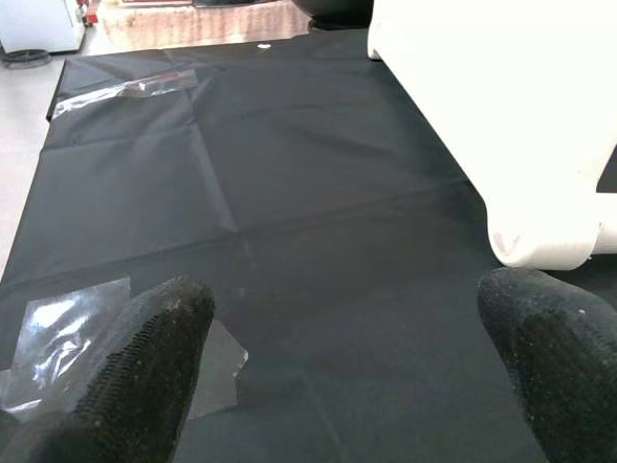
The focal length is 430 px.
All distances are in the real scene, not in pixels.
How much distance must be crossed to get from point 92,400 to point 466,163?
33.3 centimetres

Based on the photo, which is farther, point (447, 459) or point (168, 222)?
point (168, 222)

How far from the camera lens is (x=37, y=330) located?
0.258 m

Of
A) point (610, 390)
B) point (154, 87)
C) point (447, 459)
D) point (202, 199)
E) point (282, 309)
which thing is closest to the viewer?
point (610, 390)

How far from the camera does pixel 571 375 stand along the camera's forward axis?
0.069 meters

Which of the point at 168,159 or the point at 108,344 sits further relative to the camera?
the point at 168,159

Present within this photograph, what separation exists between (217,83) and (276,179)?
0.265 metres

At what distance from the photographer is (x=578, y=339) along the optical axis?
0.069m

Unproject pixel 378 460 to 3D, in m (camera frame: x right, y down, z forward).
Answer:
(0.032, 0.105, 0.192)

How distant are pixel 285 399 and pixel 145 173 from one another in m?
0.269

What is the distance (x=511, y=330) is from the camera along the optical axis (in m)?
0.084

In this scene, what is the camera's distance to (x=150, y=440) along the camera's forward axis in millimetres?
68

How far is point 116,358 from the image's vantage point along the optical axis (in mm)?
67

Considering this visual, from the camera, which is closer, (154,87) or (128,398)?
(128,398)

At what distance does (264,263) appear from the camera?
29.8 centimetres

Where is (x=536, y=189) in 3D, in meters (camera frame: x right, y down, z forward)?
(0.143, -0.026, 0.263)

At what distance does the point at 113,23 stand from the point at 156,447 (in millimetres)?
1248

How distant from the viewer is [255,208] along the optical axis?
13.77 inches

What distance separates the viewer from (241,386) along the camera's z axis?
0.732 ft

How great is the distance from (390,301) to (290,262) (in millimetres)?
74

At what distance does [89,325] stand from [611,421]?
268 millimetres

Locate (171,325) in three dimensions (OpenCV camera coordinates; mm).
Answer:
(-25, 17, 80)

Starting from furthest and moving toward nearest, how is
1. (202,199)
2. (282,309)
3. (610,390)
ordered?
1. (202,199)
2. (282,309)
3. (610,390)
